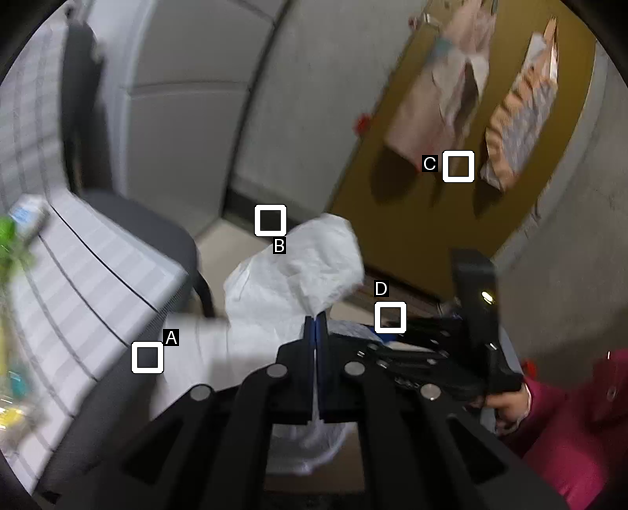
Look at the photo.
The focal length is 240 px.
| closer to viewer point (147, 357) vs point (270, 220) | point (147, 357) |
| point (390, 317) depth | 98.1 centimeters |
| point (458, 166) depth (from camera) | 67.2 centimeters |
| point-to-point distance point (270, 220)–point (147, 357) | 94.2 centimeters |
